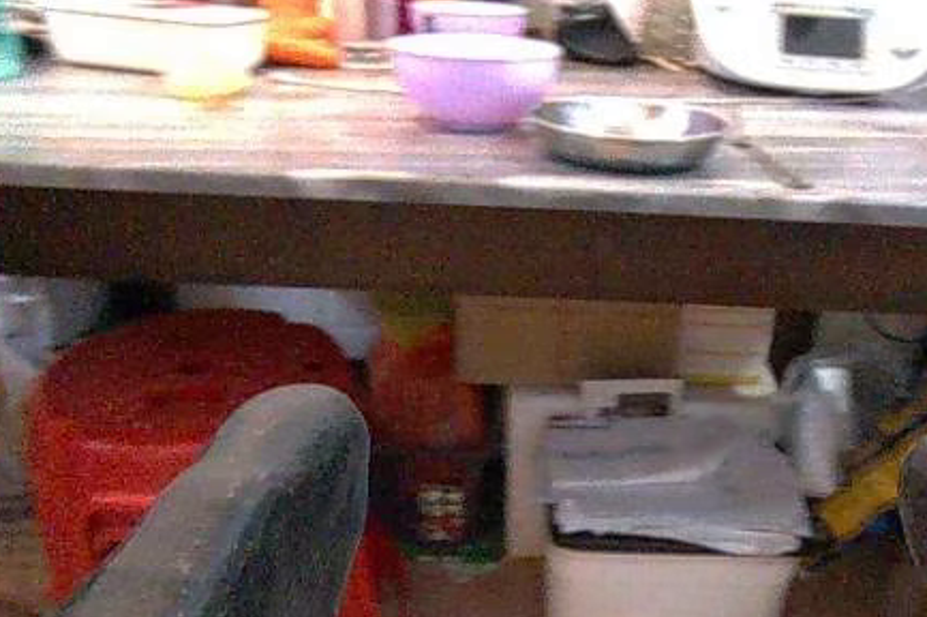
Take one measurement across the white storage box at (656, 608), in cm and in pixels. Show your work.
Physical size ≈ 28.3 cm
Edge pixels: (548, 602), (779, 615)
Size in the image = √((779 − 548)² + (615 − 602)²) = 231 px
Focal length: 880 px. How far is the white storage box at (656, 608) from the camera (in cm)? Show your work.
Distance from the camera = focal length × physical size / size in the image = 880 × 28.3 / 231 = 107.8 cm
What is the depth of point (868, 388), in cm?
116.2
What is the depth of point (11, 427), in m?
1.074
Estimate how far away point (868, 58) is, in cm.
91.5
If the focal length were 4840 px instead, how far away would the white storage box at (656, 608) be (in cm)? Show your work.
Distance from the camera = focal length × physical size / size in the image = 4840 × 28.3 / 231 = 593.0 cm
